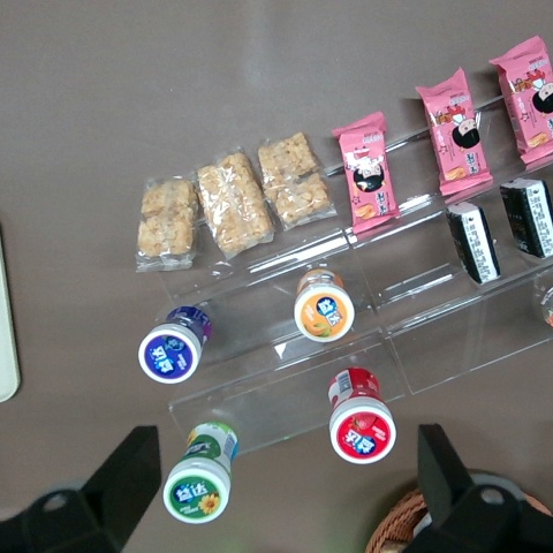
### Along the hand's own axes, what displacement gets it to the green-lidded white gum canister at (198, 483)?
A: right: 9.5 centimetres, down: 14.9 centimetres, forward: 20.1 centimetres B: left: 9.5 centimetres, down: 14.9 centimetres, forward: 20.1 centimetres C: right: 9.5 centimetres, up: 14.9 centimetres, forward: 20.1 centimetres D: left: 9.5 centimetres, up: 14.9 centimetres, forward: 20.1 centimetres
B

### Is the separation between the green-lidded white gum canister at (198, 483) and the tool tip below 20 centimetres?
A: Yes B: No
B

